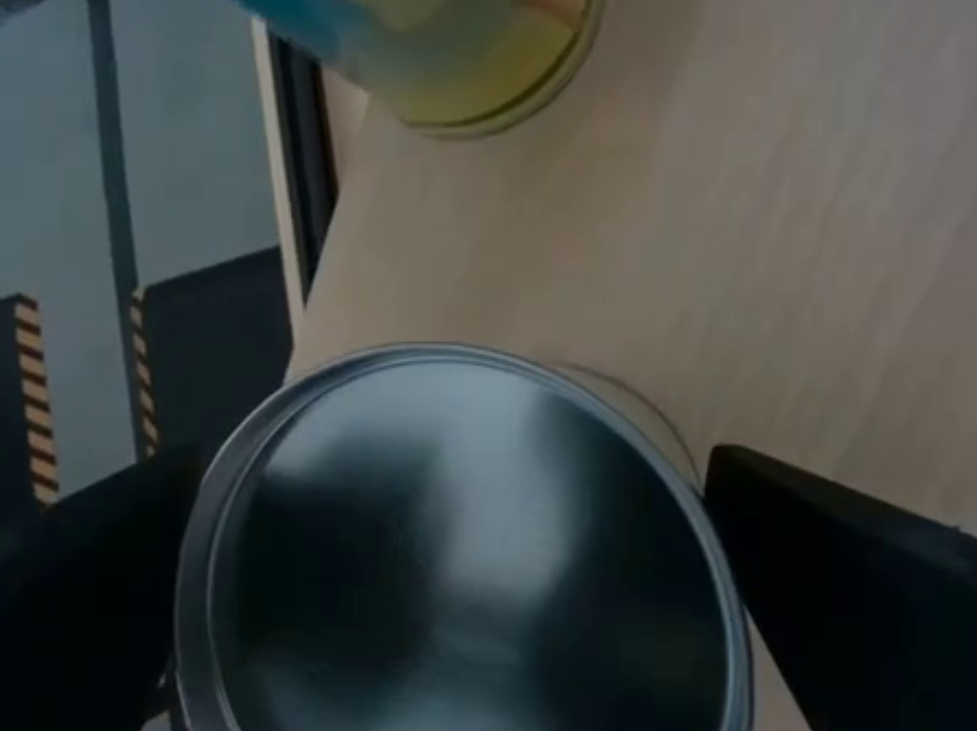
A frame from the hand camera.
fingertips to the shelf board seen at (848, 219)	right by 3.1in, then up by 1.3in, then forward by 1.9in
